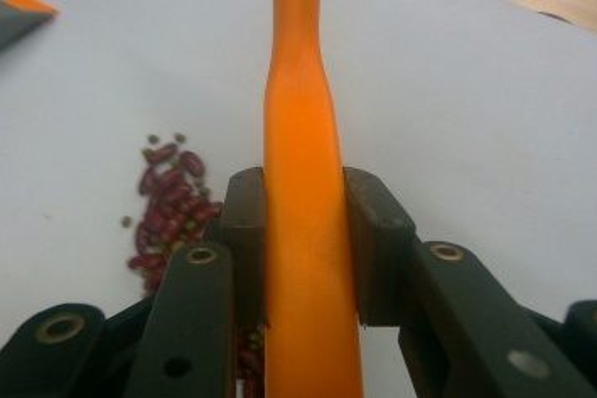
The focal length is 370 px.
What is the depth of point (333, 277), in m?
0.082
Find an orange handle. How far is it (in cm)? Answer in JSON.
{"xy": [312, 366], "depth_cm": 7.3}
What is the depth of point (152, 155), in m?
0.188
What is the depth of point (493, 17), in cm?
25.2
